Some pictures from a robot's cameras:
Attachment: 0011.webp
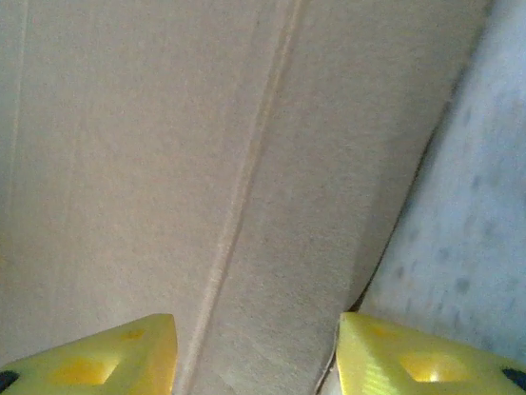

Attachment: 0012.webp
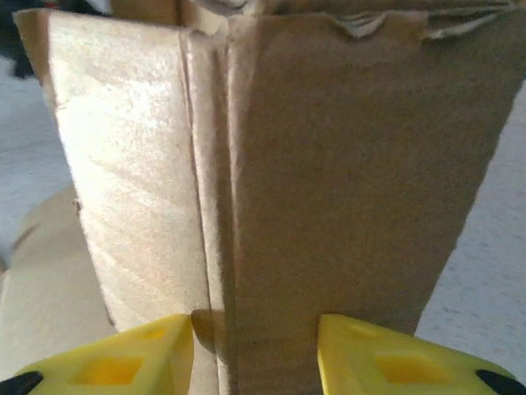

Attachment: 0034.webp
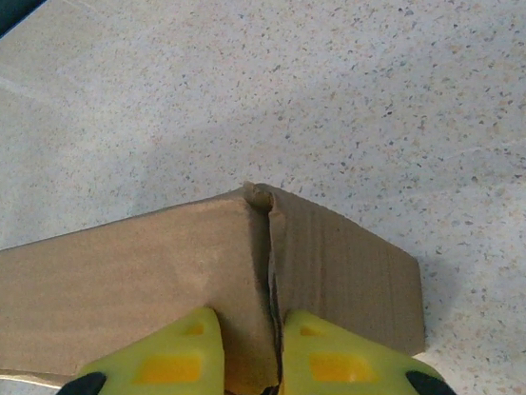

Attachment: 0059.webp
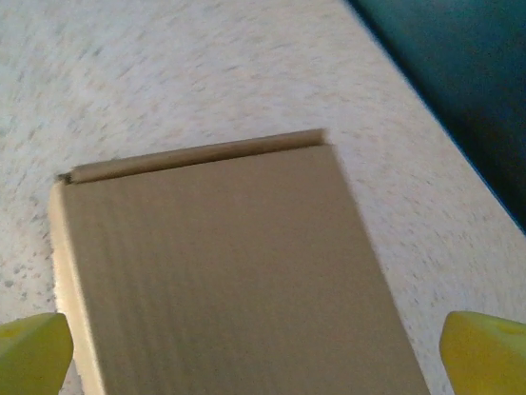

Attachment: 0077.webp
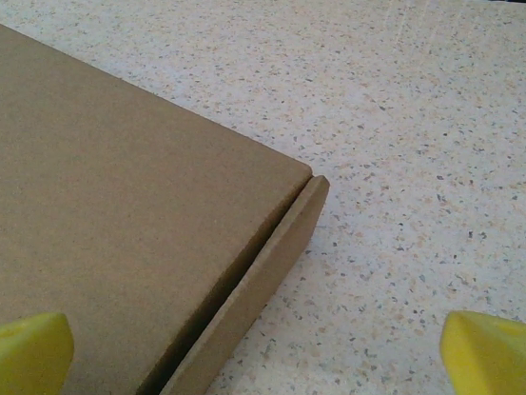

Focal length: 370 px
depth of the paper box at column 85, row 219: 0.133 m
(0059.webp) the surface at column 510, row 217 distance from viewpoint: 0.423 m
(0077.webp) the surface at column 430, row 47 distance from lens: 0.310 m
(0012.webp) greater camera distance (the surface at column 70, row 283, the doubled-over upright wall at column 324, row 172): the surface at column 70, row 283
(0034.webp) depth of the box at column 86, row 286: 0.121 m
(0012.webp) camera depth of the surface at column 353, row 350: 0.072 m
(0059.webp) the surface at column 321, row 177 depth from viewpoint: 0.228 m
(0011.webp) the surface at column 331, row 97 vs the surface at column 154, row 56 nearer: the surface at column 331, row 97
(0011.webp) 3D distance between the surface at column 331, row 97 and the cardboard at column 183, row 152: 0.057 m
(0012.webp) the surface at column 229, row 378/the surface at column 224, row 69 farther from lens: the surface at column 229, row 378
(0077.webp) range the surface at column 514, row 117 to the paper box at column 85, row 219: 0.274 m
